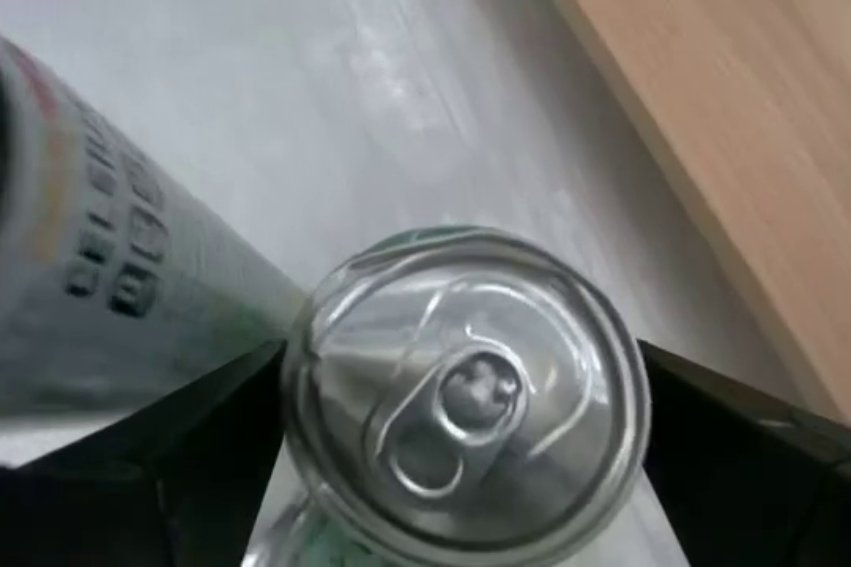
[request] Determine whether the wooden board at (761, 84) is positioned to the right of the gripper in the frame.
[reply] Yes
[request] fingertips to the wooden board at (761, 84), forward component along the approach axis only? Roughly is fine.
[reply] Around 9 cm forward.
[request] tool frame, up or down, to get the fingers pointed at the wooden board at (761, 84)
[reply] Move up.
